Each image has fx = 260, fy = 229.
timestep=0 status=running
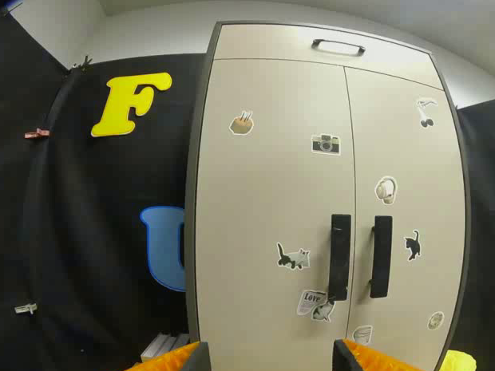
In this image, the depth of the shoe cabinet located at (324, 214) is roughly 38.6 cm.
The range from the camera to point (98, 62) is 92.5 cm.
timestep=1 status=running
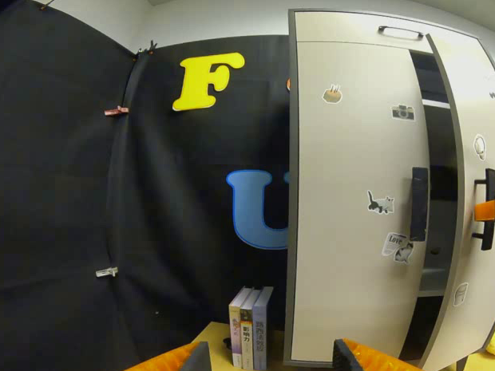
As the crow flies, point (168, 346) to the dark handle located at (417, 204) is 119.4 cm.
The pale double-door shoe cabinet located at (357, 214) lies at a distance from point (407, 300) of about 23.3 cm.
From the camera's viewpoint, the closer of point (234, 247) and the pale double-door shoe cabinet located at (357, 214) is the pale double-door shoe cabinet located at (357, 214).
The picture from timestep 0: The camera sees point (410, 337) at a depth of 33.6 cm.
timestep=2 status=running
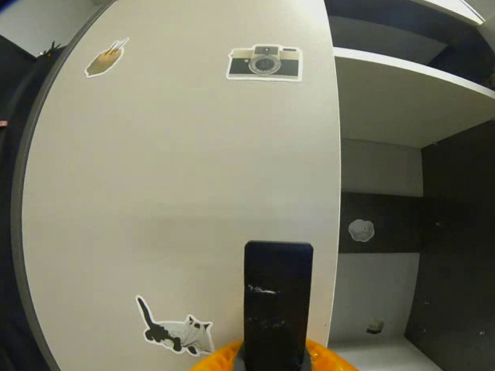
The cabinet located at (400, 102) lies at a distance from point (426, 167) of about 22.6 cm.
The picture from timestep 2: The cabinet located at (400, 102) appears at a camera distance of 26.0 cm.
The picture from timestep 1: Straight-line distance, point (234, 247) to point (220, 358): 45.5 cm.
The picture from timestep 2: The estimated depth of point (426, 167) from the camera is 40.6 cm.
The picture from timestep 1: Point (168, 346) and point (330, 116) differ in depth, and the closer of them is point (330, 116).
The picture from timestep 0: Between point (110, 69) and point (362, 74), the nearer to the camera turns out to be point (362, 74).
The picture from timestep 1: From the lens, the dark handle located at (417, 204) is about 37.0 cm away.
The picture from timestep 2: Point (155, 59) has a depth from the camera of 17.1 cm.
